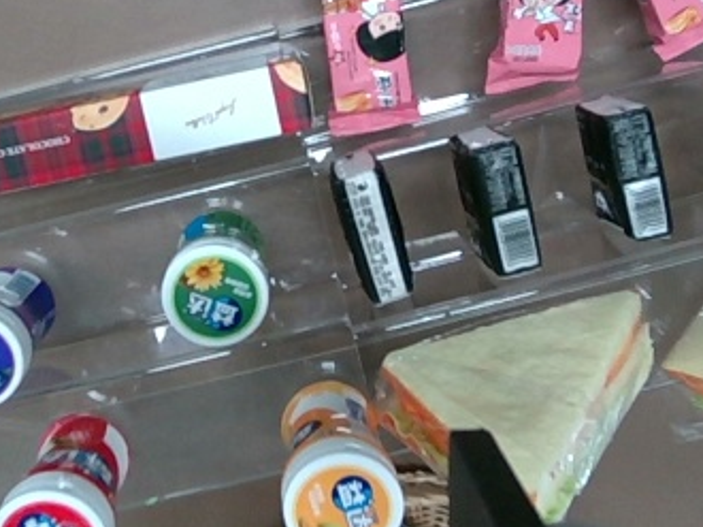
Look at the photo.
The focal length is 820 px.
Operator: Should you shift left or right to be lined up with the sandwich at pixel (550,378)?
Robot: right
Operator: Would the gripper still be short of the sandwich at pixel (550,378) after advancing 0.55m in the direction it points? Write 1 for yes and 0 for no.
Robot: 0
